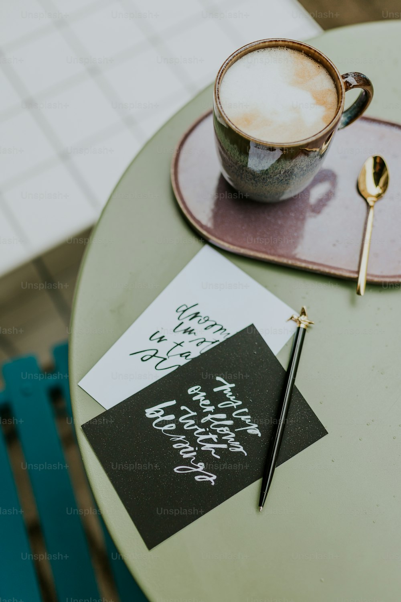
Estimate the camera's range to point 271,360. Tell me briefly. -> I'd estimate 46.2 cm.
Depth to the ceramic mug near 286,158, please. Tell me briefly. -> The ceramic mug near 286,158 sits about 41.7 cm away.
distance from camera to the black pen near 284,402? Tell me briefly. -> The depth is 44.6 cm.
